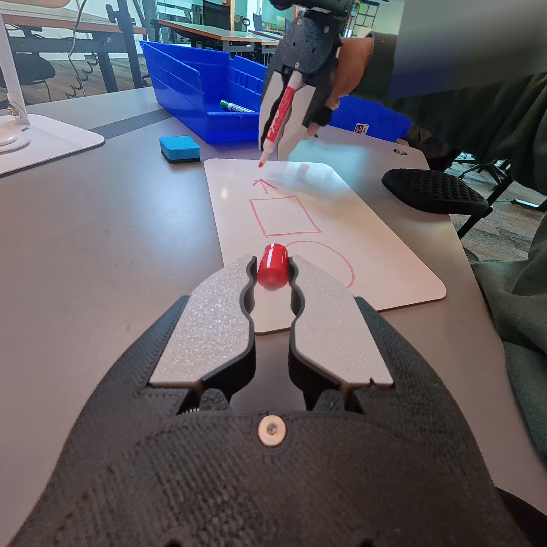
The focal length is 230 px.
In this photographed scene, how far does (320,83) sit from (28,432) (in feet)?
1.29

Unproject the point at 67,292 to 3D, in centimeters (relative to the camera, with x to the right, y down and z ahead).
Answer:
(-16.1, 1.5, 18.0)

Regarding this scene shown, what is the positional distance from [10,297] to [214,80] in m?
0.66

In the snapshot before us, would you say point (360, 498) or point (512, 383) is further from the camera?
point (512, 383)

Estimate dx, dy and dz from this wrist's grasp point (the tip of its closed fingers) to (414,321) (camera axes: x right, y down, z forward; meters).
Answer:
(0.131, 0.053, 0.069)

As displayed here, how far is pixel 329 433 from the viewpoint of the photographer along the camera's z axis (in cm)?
4.9

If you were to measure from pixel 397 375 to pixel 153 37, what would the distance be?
525.7cm

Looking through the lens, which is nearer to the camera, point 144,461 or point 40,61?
point 144,461

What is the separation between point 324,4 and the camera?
0.23 m

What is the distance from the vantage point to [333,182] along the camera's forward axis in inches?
15.30

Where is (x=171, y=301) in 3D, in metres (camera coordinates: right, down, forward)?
(-0.084, 0.023, 0.188)

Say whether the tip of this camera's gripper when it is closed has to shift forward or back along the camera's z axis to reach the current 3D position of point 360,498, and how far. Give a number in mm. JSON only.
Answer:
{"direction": "back", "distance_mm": 104}

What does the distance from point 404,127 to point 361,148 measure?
0.26 metres

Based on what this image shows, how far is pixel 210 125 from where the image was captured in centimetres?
39.3

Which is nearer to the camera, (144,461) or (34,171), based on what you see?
(144,461)

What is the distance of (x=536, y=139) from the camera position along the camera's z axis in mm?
284

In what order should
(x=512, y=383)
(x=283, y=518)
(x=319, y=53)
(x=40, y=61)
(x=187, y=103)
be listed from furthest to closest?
1. (x=40, y=61)
2. (x=187, y=103)
3. (x=319, y=53)
4. (x=512, y=383)
5. (x=283, y=518)

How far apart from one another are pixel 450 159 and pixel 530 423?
101.6cm

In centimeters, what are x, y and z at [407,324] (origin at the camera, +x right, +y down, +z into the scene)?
(12.2, 4.7, 20.9)

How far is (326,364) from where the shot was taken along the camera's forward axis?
68 mm

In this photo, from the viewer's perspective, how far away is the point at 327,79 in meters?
0.27

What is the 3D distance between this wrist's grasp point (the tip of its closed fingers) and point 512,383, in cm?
21.6

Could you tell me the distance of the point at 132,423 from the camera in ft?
0.18

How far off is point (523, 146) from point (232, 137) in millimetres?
435

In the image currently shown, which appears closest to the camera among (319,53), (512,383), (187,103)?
(512,383)

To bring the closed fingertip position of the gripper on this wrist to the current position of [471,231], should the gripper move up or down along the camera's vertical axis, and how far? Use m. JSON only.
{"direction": "up", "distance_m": 0.345}

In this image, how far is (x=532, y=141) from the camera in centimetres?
29.4
